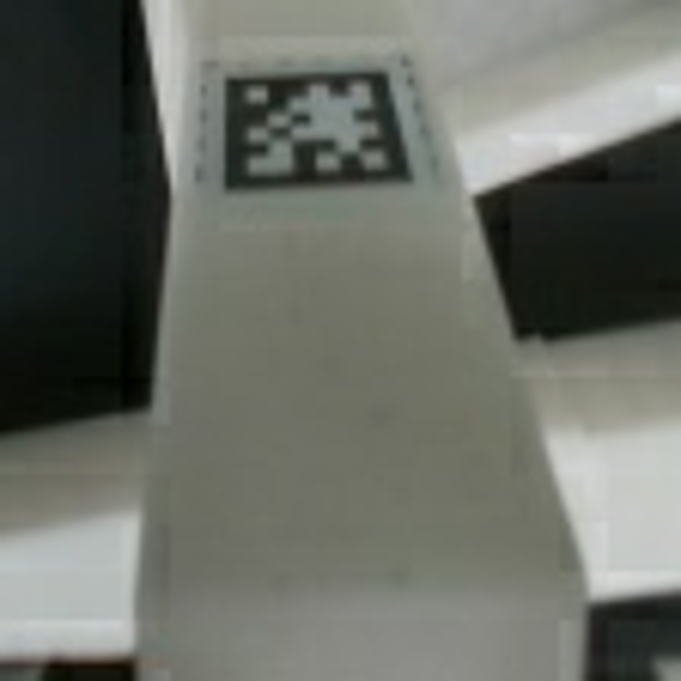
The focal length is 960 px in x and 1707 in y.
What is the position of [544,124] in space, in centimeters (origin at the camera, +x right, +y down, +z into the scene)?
(4.2, -2.5, 19.9)

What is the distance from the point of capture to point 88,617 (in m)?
0.190

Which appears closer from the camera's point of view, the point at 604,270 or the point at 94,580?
the point at 94,580

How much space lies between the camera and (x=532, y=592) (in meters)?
0.067

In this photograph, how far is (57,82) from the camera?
0.657 ft

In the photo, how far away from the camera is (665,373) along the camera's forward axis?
199 mm

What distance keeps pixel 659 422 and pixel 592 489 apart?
14mm

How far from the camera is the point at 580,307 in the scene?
0.216m

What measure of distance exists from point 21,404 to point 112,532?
39 millimetres

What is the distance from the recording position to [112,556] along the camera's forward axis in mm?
188

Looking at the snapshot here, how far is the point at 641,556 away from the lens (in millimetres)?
194

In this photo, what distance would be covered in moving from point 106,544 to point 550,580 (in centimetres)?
13.6

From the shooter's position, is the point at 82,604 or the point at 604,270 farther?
the point at 604,270

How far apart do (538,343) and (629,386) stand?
0.073ft

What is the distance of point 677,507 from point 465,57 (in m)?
0.065

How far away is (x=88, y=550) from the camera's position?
7.41 inches

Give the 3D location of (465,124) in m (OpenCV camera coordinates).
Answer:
(0.026, -0.025, 0.201)

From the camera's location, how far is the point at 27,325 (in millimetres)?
210

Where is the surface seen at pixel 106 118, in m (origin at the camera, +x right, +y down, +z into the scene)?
(-0.050, -0.027, 0.202)

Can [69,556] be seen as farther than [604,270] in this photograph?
No
